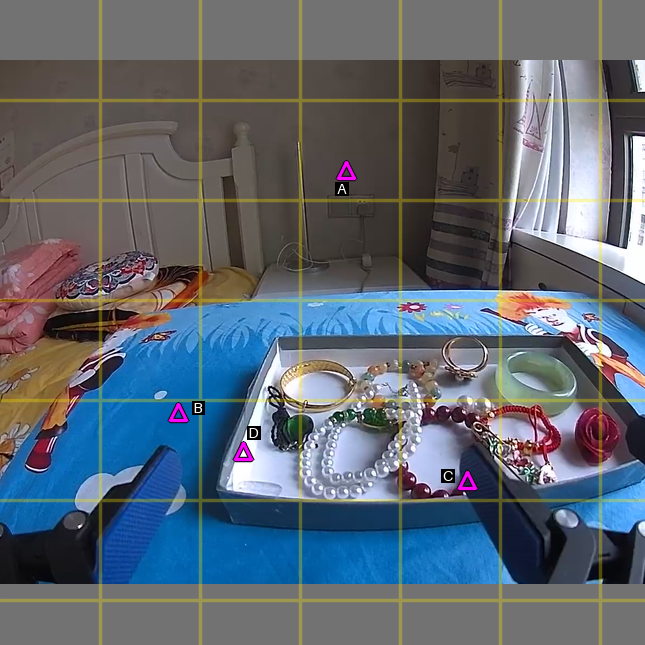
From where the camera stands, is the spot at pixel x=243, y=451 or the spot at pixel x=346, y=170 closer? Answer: the spot at pixel x=243, y=451
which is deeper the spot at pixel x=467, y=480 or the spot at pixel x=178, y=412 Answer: the spot at pixel x=178, y=412
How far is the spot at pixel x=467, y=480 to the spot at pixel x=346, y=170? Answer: 1.234 meters
